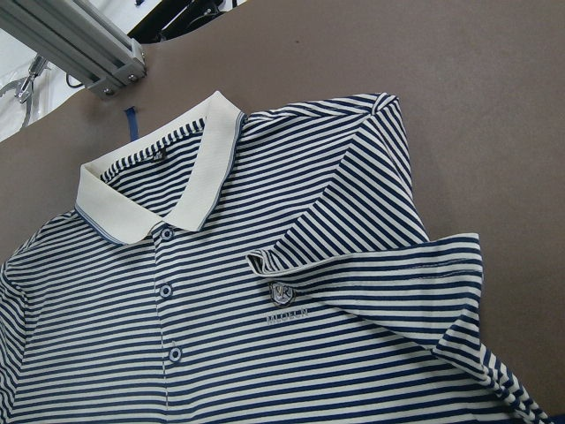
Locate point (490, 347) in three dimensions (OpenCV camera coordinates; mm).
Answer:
(121, 80, 239)

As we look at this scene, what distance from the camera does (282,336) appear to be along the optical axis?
0.941ft

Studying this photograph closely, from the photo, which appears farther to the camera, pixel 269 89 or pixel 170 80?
pixel 170 80

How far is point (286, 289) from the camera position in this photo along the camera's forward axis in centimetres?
29.7

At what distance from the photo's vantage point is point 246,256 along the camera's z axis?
0.961 feet

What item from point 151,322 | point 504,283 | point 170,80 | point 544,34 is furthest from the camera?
point 170,80

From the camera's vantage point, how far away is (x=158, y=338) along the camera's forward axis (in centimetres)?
32.5

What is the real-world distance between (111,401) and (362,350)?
208 millimetres

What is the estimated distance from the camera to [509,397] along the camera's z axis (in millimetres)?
213

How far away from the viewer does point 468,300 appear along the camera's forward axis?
0.722 feet

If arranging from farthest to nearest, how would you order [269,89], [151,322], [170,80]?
[170,80] → [269,89] → [151,322]

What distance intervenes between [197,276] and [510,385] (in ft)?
0.737

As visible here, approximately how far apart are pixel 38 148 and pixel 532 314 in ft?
1.654

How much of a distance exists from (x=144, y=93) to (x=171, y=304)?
0.744 feet

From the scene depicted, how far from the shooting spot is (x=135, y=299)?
348 mm

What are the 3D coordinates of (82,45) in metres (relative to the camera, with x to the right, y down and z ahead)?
(-0.185, -0.152, 0.376)

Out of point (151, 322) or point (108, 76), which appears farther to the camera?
point (108, 76)

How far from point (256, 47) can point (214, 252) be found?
19.6 cm

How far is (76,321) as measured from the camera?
0.367 m

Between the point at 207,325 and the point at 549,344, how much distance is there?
22.4 cm

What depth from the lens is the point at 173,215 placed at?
1.160ft

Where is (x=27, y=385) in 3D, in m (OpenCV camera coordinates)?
(-0.231, 0.158, 0.367)
